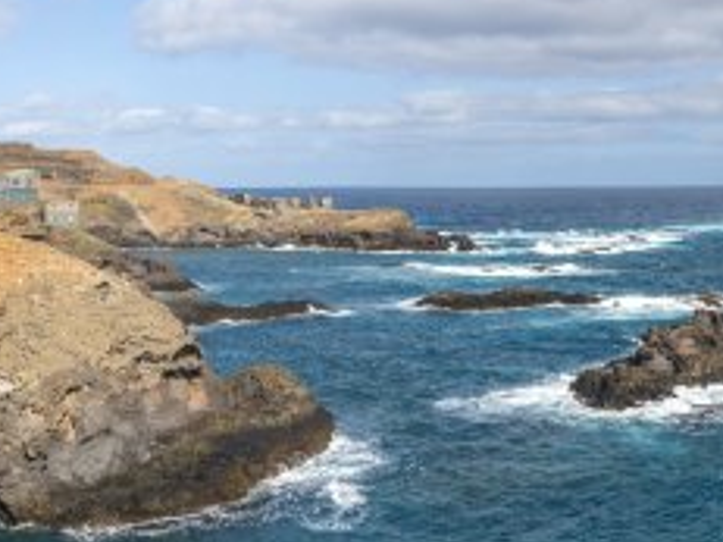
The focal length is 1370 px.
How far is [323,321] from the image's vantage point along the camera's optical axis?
76059 millimetres

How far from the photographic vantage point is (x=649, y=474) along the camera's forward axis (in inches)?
1595

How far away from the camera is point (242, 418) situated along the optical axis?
41.8 metres

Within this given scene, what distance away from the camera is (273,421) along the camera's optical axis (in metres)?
42.4

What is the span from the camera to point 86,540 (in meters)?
35.5

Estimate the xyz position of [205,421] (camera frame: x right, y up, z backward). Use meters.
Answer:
(-4.43, -4.35, -40.66)

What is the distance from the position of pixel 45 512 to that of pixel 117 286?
780cm

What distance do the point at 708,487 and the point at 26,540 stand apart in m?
18.7

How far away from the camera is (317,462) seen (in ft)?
139

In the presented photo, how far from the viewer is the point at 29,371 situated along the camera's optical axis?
38691mm

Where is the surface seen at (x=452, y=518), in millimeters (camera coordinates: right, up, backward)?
(2538, -6562, -36749)

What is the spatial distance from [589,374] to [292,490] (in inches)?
667

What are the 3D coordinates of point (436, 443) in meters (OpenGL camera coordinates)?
(2.61, -5.61, -45.14)

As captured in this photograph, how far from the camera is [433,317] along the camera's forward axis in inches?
3000

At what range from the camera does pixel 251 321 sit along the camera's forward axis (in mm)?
77338
